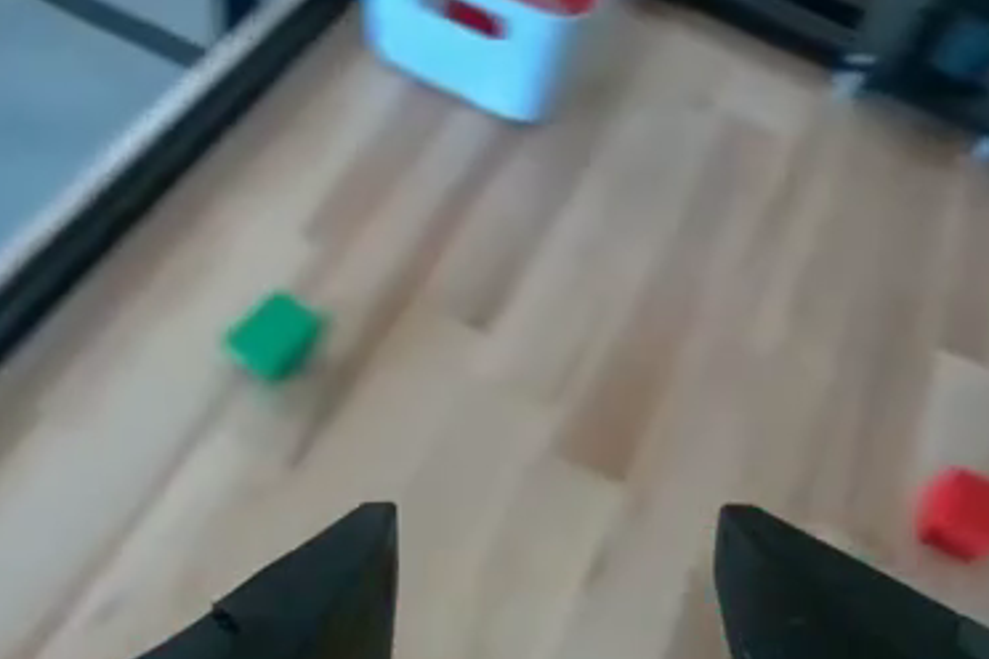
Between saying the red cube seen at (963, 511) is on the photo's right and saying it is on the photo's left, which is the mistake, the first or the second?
the second
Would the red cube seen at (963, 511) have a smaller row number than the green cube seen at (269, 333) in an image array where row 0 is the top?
no
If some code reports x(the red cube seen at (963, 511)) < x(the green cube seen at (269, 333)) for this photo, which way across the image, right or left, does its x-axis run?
left
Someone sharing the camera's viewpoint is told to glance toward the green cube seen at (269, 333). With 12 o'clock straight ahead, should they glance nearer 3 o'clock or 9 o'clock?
9 o'clock
